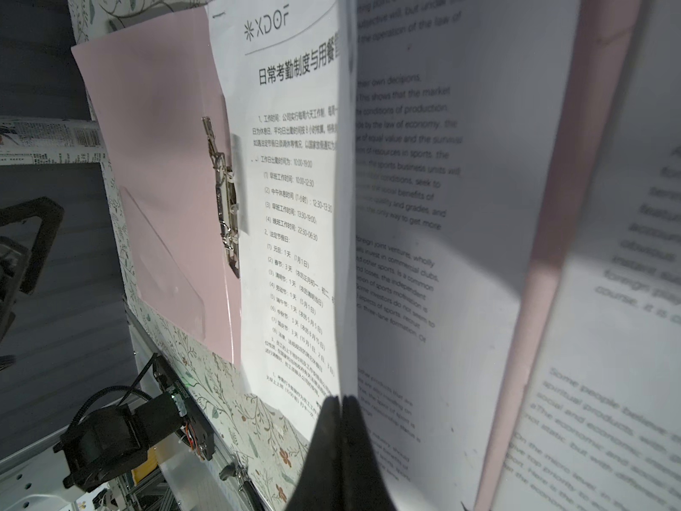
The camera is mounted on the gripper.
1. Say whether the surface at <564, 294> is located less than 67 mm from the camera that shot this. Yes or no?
No
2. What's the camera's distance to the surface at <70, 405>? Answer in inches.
About 26.4 in
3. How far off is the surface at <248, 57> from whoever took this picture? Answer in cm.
About 16.6 cm
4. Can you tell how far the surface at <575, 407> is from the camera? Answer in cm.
About 11.2 cm
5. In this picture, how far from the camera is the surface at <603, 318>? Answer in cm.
About 10.0 cm
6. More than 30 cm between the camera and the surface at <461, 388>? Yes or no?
No
